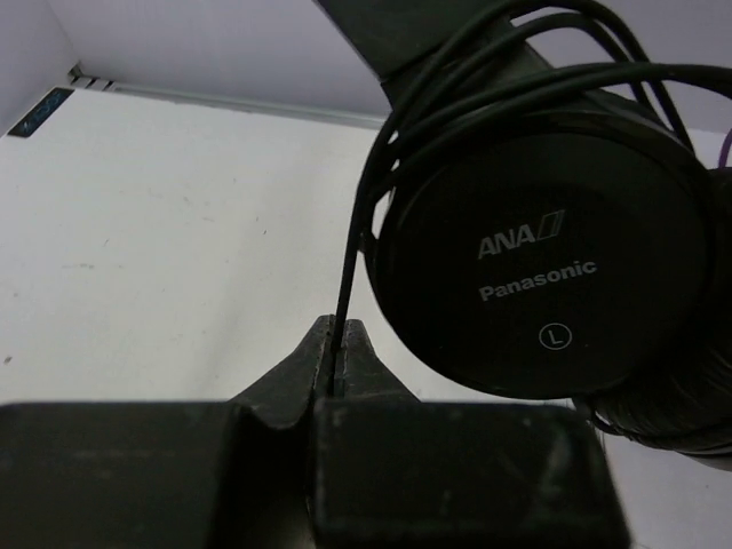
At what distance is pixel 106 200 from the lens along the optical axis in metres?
0.521

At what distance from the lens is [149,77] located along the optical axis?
0.679 m

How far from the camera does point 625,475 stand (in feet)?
1.145

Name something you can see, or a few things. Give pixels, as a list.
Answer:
- thin black cord (349, 257)

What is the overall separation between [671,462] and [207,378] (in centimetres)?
39.2

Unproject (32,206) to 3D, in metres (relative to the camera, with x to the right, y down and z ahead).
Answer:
(-0.378, -0.084, 0.517)

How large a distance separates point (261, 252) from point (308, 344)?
1.221 ft

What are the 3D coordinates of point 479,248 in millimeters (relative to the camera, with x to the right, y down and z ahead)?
(23, -6, 86)

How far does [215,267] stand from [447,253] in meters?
0.413

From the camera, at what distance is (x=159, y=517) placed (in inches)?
1.17

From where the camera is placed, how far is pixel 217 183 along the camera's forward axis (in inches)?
20.97

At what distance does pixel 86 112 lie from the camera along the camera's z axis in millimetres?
612

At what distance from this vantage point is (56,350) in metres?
0.417

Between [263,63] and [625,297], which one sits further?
[263,63]

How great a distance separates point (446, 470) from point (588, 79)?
68 millimetres

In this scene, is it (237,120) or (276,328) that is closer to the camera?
(276,328)

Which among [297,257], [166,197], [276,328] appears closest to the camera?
[276,328]

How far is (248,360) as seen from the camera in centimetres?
40.9
